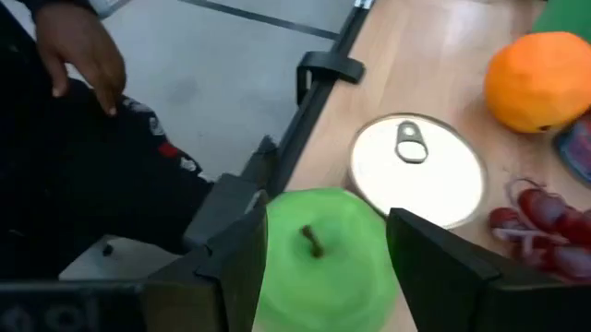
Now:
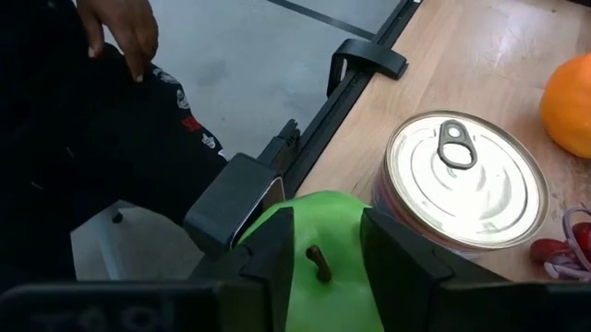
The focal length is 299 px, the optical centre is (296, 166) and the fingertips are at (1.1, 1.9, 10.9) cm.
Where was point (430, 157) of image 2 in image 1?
[389, 155]
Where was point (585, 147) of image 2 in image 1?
[523, 123]
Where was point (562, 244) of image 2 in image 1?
[511, 211]
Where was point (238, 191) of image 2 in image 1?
[228, 207]
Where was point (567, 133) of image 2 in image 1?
[507, 112]
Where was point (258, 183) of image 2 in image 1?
[244, 198]
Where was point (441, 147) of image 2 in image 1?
[398, 145]
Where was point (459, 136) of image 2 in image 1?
[413, 135]
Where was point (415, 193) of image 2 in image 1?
[377, 189]
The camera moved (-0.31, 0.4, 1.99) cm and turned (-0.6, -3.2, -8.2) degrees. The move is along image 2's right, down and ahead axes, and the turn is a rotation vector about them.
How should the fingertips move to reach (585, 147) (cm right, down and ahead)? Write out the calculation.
Match in image 1: (523, 123)
Lens distortion: small
Without the rotation = (523, 123) rotated by (0.6, 3.2, 8.2) degrees = (555, 153)
Shift in x = 555 − 585 = -30 px
Pixels from centre = 555 − 296 = 259 px
Depth = (focal length × move right − pixels from centre × move ahead) ÷ shift = (299 × (-0.31) − 259 × 1.99) ÷ (-30) = (-92.69 − 515.41) ÷ (-30) = -608.1 ÷ (-30) = 20.3 cm
Right of the camera ≈ 19.9 cm
Down from the camera ≈ -1.3 cm
From the fingertips = (right, down, depth) − fingertips = (19.9, -1.3, 20.3) − (1.1, 1.9, 10.9) = (18.8, -3.2, 9.4) cm
Would the fingertips close on that exact spot? no
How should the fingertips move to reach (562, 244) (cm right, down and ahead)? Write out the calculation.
Match in image 1: (511, 211)
Lens distortion: small
Without the rotation = (511, 211) rotated by (0.6, 3.2, 8.2) degrees = (528, 242)
Shift in x = 528 − 562 = -34 px
Pixels from centre = 528 − 296 = 232 px
Depth = (focal length × move right − pixels from centre × move ahead) ÷ shift = (299 × (-0.31) − 232 × 1.99) ÷ (-34) = (-92.69 − 461.68) ÷ (-34) = -554.37 ÷ (-34) = 16.3 cm
Right of the camera ≈ 14.7 cm
Down from the camera ≈ 4.3 cm
From the fingertips = (right, down, depth) − fingertips = (14.7, 4.3, 16.3) − (1.1, 1.9, 10.9) = (13.6, 2.4, 5.4) cm
Would the fingertips close on that exact spot? no
